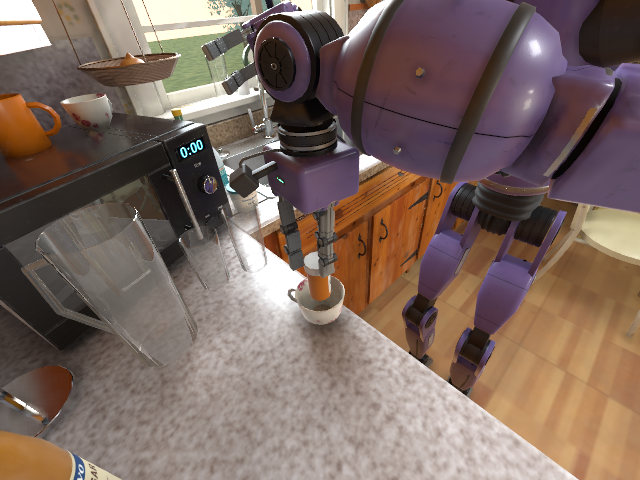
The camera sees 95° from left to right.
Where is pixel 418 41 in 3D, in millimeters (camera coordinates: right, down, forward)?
(59, -120, 176)

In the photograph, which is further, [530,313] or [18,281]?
[530,313]

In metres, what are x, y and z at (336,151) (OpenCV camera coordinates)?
(0.017, -0.093, 0.308)

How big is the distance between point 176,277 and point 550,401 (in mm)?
1521

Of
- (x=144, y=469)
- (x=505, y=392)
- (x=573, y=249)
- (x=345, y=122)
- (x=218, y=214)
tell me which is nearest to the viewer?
(x=345, y=122)

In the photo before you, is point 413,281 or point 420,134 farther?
point 413,281

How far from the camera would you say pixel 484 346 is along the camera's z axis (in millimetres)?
868

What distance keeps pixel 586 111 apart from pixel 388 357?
1.298ft

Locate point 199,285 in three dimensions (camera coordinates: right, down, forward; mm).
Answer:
(-254, 96, 614)

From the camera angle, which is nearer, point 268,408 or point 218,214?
point 268,408

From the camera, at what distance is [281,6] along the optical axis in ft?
1.60

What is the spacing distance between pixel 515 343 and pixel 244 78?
162.3cm

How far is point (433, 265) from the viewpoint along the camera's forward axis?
91.4cm

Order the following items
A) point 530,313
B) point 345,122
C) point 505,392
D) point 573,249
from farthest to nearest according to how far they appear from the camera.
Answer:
1. point 573,249
2. point 530,313
3. point 505,392
4. point 345,122

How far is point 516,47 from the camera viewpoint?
163 millimetres

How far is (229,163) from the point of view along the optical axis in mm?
1159

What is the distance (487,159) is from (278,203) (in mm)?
244

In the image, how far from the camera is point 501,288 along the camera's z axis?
79.0 cm

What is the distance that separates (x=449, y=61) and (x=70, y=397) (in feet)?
2.05

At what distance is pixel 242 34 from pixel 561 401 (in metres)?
1.69

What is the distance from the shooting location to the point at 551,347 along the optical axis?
4.589 feet

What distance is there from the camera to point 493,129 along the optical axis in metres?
0.18

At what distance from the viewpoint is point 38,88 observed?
32.32 inches
